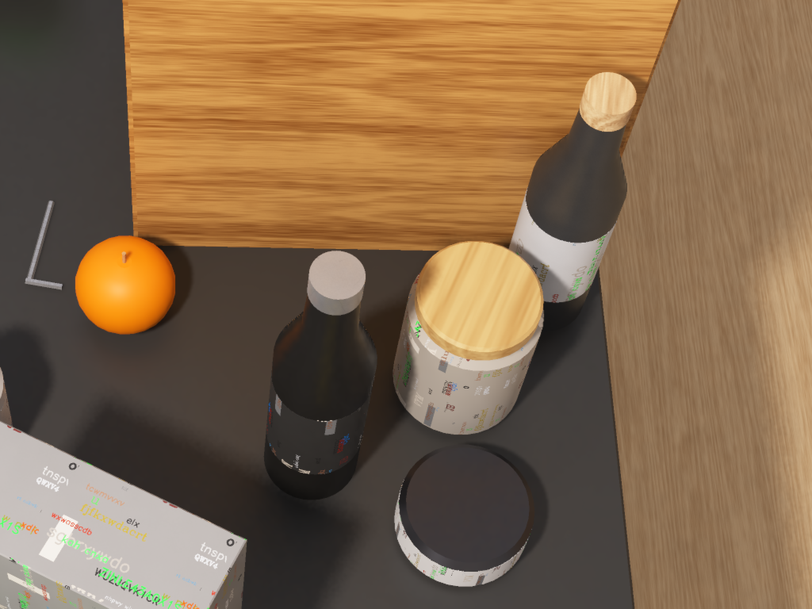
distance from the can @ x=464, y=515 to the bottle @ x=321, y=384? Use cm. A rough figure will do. 15 cm
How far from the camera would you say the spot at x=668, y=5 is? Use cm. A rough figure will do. 100 cm
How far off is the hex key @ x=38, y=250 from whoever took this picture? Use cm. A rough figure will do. 119 cm
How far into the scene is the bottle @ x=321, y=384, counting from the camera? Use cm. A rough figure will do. 100 cm
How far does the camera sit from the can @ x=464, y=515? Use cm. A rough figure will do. 109 cm
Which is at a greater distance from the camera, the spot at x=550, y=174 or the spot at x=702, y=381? the spot at x=702, y=381
